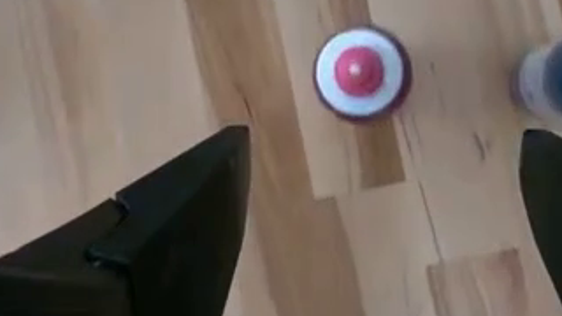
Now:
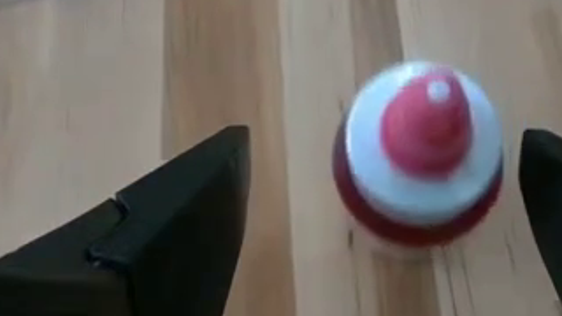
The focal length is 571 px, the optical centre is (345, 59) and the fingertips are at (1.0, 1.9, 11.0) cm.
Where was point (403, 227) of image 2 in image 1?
[354, 116]
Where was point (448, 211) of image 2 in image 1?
[378, 106]
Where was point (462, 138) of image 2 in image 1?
[380, 81]
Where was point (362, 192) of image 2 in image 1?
[328, 103]
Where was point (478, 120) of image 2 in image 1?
[387, 62]
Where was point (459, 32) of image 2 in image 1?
out of view
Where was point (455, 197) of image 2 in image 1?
[380, 100]
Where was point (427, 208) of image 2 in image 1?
[365, 108]
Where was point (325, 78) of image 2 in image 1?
out of view
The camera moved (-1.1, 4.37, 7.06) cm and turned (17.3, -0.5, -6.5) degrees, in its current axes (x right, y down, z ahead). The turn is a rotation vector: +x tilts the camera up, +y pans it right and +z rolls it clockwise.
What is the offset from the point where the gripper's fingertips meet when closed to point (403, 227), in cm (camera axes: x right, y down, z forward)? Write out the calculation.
In image 1: (354, 116)
Lens distortion: small
With the camera's turn undone = (354, 116) rotated by (-17.3, 0.5, 6.5) degrees = (343, 302)
Shift in y = 302 − 227 = 75 px
Pixels from centre = 302 − 59 = 243 px
Depth = (focal length × move down − pixels from centre × move ahead) ÷ shift = (571 × 4.37 − 243 × 7.06) ÷ 75 = (2495.27 − 1715.58) ÷ 75 = 779.69 ÷ 75 = 10.4 cm
Right of the camera = (x − centre x) × depth ÷ focal length = (403 − 345) × 10.4 ÷ 571 = 1.1 cm
Down from the camera = (y − centre y) × depth ÷ focal length = (227 − 59) × 10.4 ÷ 571 = 3.1 cm
From the fingertips = (right, down, depth) − fingertips = (1.1, 3.1, 10.4) − (1.0, 1.9, 11.0) = (0.1, 1.2, -0.6) cm
Would the fingertips close on that exact spot? yes
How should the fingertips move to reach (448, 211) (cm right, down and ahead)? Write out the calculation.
In image 1: (378, 106)
Lens distortion: small
With the camera's turn undone = (378, 106) rotated by (-17.3, 0.5, 6.5) degrees = (369, 294)
Shift in y = 294 − 211 = 83 px
Pixels from centre = 294 − 59 = 235 px
Depth = (focal length × move down − pixels from centre × move ahead) ÷ shift = (571 × 4.37 − 235 × 7.06) ÷ 83 = (2495.27 − 1659.1) ÷ 83 = 836.17 ÷ 83 = 10.1 cm
Right of the camera = (x − centre x) × depth ÷ focal length = (448 − 345) × 10.1 ÷ 571 = 1.8 cm
Down from the camera = (y − centre y) × depth ÷ focal length = (211 − 59) × 10.1 ÷ 571 = 2.7 cm
From the fingertips = (right, down, depth) − fingertips = (1.8, 2.7, 10.1) − (1.0, 1.9, 11.0) = (0.8, 0.8, -0.9) cm
Would the fingertips close on that exact spot? yes
